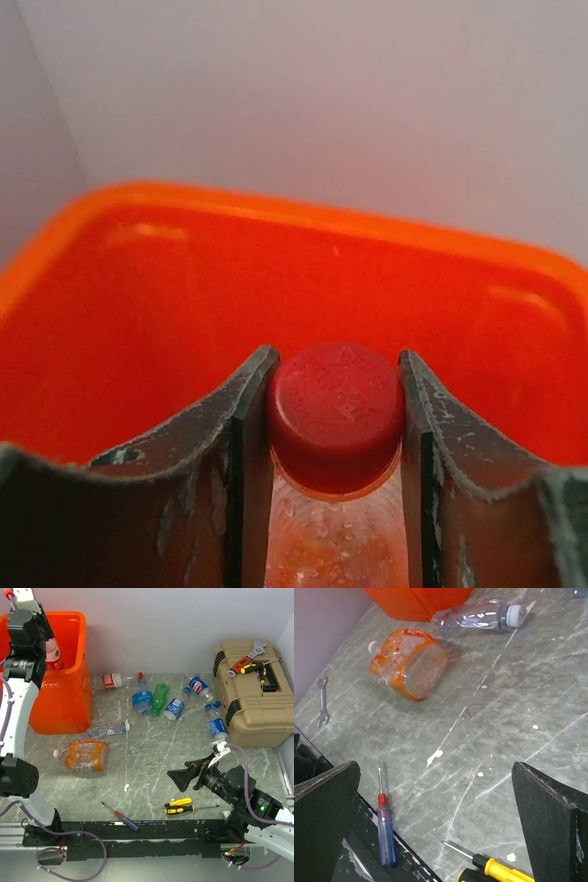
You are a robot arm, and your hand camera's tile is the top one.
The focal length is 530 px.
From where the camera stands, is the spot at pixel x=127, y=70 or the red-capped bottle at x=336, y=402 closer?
I'd say the red-capped bottle at x=336, y=402.
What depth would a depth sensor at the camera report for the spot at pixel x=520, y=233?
Depth: 37.5 centimeters.
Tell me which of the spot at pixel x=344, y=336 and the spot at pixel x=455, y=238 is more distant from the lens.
the spot at pixel x=344, y=336
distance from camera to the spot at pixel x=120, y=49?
Estimated at 38.0 centimeters.
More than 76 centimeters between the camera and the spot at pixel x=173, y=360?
nope
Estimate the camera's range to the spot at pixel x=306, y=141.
Looks like 38.4 centimeters.
